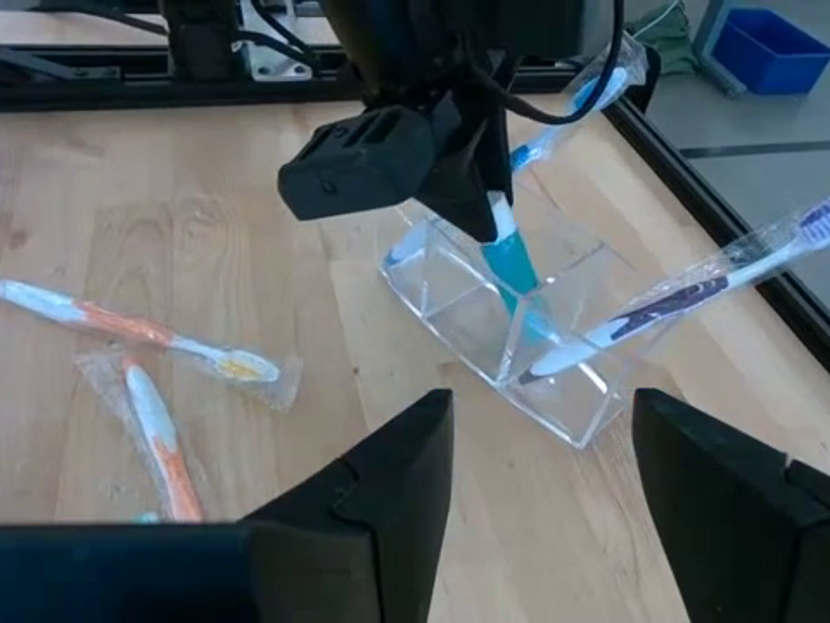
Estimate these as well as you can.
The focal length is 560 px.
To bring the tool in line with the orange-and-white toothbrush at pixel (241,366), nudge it left.
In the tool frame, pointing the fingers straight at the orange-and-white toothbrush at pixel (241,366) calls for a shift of 0.15 m left and 0.08 m down.
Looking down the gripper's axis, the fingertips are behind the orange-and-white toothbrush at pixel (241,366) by 0.18 m.
